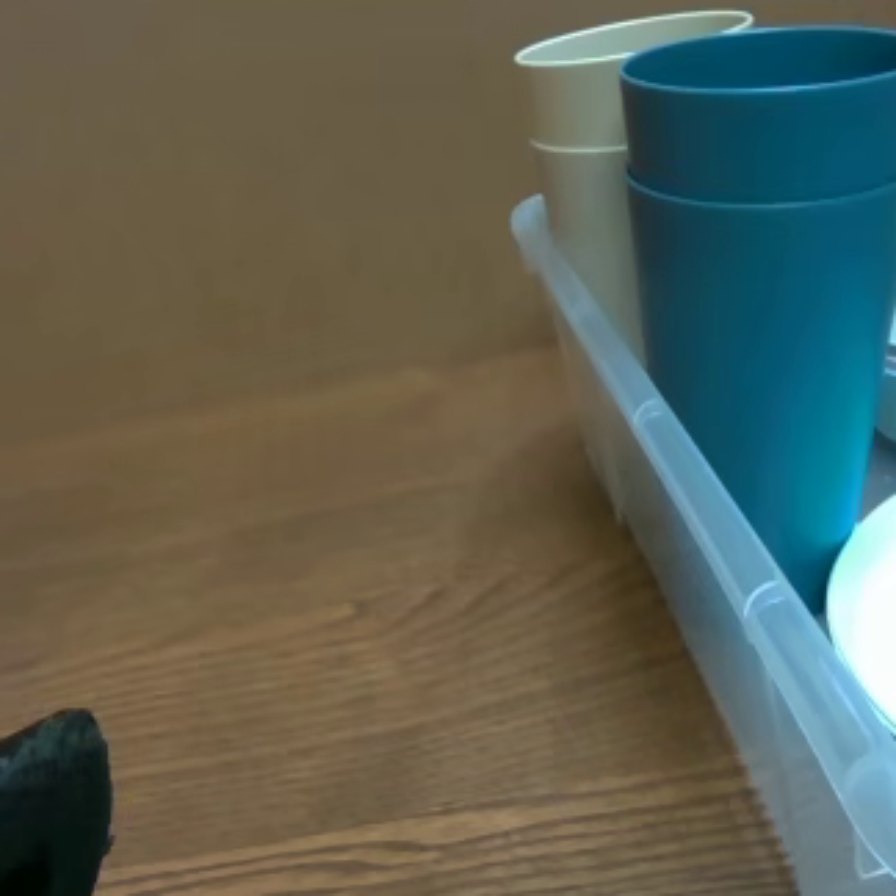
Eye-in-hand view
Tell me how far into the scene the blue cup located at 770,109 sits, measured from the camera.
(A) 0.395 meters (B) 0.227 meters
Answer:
(B)
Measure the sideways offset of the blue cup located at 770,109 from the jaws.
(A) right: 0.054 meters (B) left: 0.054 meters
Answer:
(A)
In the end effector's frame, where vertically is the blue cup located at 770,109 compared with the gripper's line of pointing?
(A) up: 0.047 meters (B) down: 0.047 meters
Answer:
(A)
